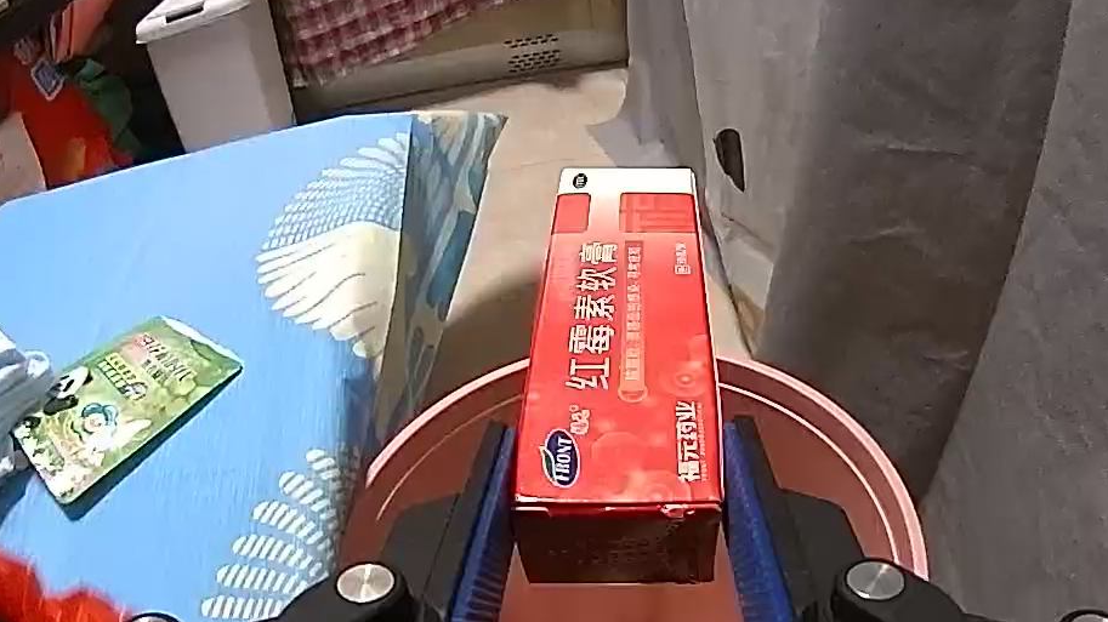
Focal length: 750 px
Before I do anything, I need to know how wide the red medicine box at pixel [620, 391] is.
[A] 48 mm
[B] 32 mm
B
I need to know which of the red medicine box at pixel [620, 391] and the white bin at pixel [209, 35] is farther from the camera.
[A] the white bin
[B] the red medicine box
A
